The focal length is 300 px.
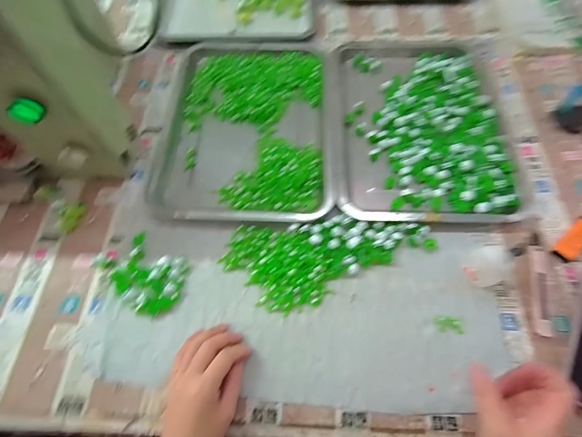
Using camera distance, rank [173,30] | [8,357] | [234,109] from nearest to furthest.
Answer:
[8,357], [234,109], [173,30]

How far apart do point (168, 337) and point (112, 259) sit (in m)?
0.130

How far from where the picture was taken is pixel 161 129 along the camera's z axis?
47.8cm

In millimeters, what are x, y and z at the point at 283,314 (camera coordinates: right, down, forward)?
(-9, 116, 367)

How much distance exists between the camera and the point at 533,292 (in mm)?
373

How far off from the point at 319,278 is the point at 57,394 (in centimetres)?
32.0

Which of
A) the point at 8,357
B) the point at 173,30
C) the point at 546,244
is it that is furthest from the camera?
the point at 173,30

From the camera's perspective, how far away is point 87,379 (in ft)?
1.106

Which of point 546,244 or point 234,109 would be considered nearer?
point 546,244

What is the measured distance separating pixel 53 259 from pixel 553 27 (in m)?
0.947

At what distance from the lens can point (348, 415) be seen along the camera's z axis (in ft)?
1.062

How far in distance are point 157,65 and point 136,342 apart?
0.478 meters

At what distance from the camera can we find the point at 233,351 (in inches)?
12.66

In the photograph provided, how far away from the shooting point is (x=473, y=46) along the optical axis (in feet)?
1.831

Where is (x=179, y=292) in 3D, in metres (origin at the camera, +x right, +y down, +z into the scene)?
(-0.139, 0.092, 0.376)

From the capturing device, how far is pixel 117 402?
329 millimetres

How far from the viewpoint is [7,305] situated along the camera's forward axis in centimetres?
37.3

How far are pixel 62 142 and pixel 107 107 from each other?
0.081m

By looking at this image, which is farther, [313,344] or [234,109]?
[234,109]

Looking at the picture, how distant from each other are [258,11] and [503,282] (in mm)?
646

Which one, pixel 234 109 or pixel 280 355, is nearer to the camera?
pixel 280 355

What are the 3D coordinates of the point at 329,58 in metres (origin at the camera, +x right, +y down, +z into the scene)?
(0.068, -0.281, 0.530)

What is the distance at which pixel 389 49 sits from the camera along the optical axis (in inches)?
22.06
